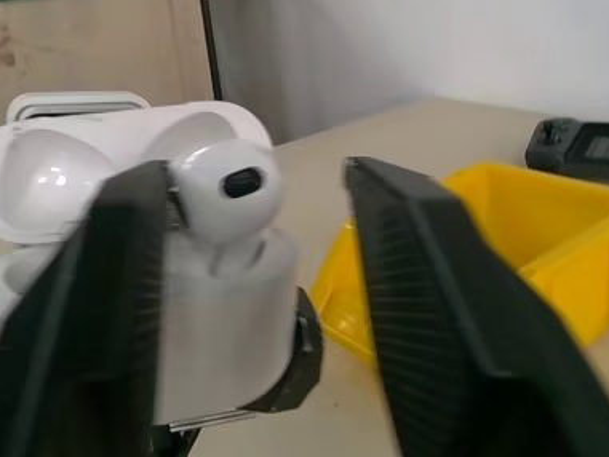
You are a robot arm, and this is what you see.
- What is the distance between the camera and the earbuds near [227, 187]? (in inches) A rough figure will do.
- 4in.
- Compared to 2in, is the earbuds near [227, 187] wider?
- No
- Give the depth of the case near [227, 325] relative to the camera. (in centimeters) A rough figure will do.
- Roughly 11cm from the viewpoint.
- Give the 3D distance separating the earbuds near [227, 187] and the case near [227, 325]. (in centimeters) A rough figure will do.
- It's about 3cm.
